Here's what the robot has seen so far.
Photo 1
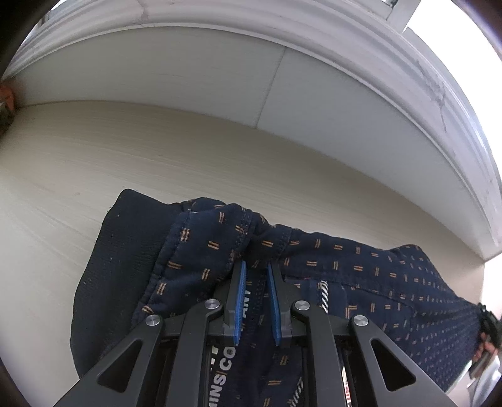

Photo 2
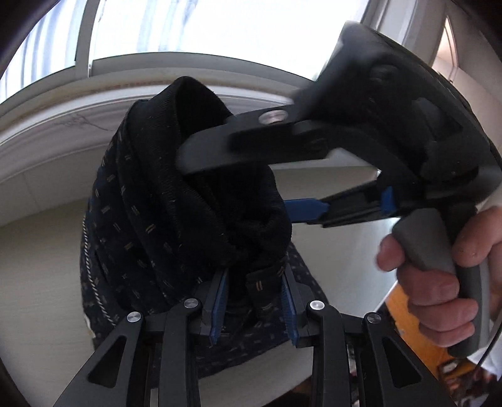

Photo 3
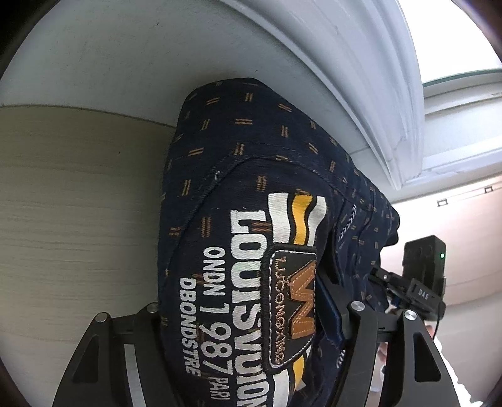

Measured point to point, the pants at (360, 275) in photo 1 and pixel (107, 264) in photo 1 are 188 millimeters apart.
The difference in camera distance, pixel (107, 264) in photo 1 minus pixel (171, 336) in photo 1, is 35 millimeters.
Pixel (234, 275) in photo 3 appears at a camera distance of 65 millimeters.
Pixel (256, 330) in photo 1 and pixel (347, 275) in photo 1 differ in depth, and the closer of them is pixel (256, 330) in photo 1.
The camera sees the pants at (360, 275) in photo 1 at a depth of 134 millimeters.
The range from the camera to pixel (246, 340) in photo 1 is 97 millimeters.
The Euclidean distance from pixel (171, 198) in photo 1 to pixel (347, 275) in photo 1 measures 269 millimeters.
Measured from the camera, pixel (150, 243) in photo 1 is 103 millimeters away.
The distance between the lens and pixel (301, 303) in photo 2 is 81 millimeters.
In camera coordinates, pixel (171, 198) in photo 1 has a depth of 293 millimeters.
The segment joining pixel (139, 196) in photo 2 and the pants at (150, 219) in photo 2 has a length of 15 millimeters.
